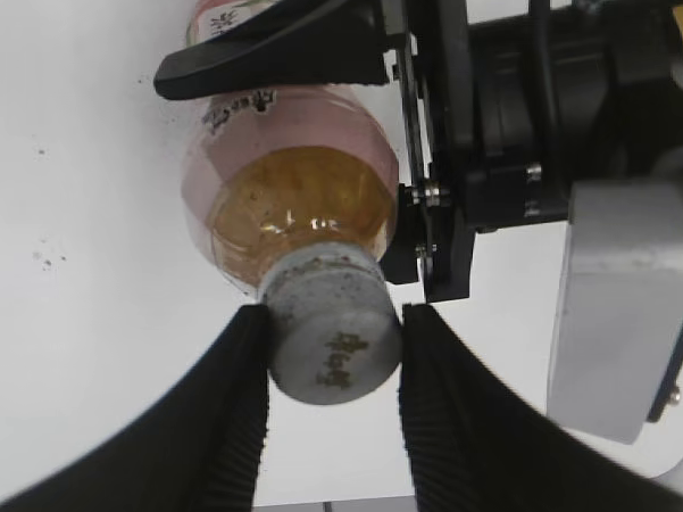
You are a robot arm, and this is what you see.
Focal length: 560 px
Estimate, in the real 3D scene, the distance from pixel (47, 182) to pixel (6, 55).
Options: 7.0 cm | 14.0 cm | 4.9 cm | 9.9 cm
7.0 cm
Which is farther away in this picture, pixel (360, 35) or pixel (180, 55)?
Options: pixel (360, 35) | pixel (180, 55)
pixel (180, 55)
Out of pixel (47, 182) and pixel (186, 88), which is closer in?
Options: pixel (47, 182) | pixel (186, 88)
pixel (186, 88)
